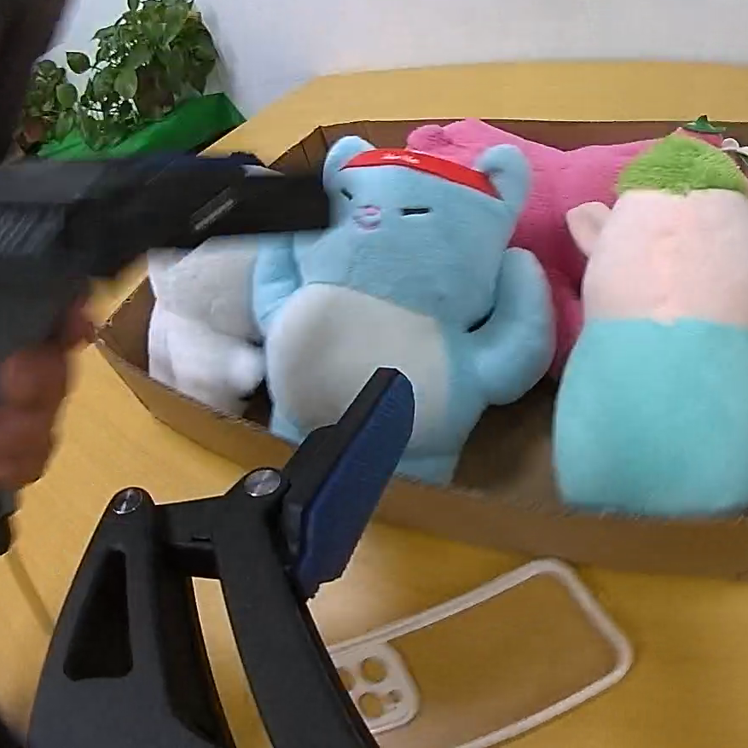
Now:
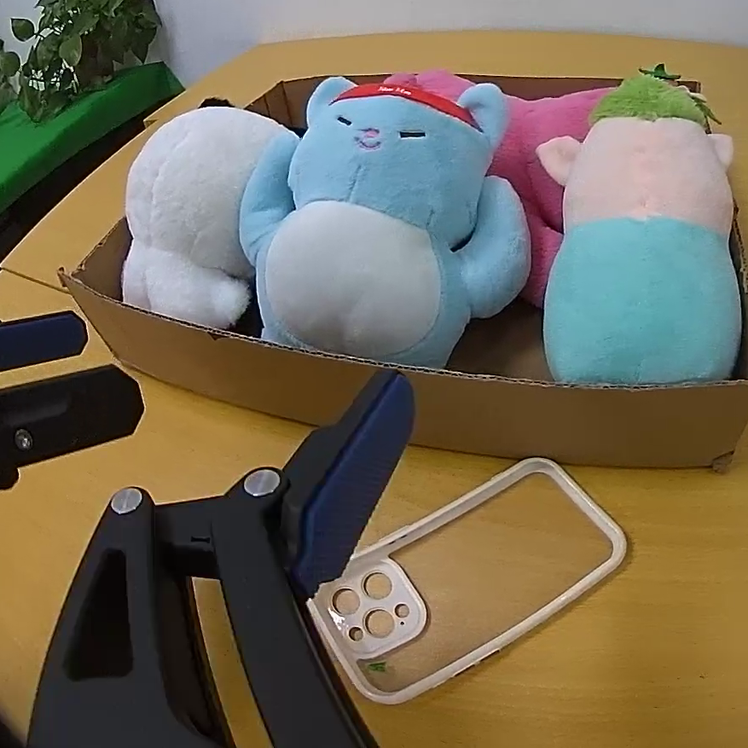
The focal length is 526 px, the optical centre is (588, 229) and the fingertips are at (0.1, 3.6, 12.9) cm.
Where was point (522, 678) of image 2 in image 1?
out of view
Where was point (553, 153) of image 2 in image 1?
[583, 222]
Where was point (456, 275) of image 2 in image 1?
[468, 362]
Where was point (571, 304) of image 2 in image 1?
[580, 418]
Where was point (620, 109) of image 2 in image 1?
[648, 180]
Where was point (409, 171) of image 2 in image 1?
[412, 254]
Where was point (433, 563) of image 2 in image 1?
[432, 654]
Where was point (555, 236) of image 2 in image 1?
[578, 323]
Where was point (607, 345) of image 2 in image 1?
[617, 467]
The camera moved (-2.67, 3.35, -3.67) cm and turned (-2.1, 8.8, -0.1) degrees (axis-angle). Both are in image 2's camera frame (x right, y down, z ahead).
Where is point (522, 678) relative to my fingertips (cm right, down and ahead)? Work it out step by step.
Match in image 1: out of view, so can't triangulate
Depth: about 16.8 cm
Right of the camera: about -2.9 cm
Down from the camera: about 19.9 cm
Offset = (right, down, depth) - fingertips = (-2.9, 19.9, 16.8) - (0.1, 3.6, 12.9) = (-3.0, 16.3, 3.9) cm
Would closing now pinch that exact spot? no
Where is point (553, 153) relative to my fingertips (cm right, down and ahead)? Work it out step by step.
Match in image 1: (583, 222)
Lens distortion: small
Without the rotation = (583, 222) rotated by (2.1, -8.8, 0.1) degrees = (501, 202)
Parallax in x = 501 - 553 = -52 px
Pixels from centre = 501 - 588 = -87 px
Depth = (focal length * move right - pixels from centre * move ahead) / parallax = (526 * (-2.67) - (-87) * (-3.67)) / (-52) = (-1404.42 - 319.29) / (-52) = -1723.71 / (-52) = 33.1 cm
Right of the camera = (x - centre x) * depth / focal length = (553 - 588) * 33.1 / 526 = -2.2 cm
Down from the camera = (y - centre y) * depth / focal length = (153 - 229) * 33.1 / 526 = -4.8 cm
Offset = (right, down, depth) - fingertips = (-2.2, -4.8, 33.1) - (0.1, 3.6, 12.9) = (-2.3, -8.4, 20.2) cm
Would closing now pinch that exact spot? no
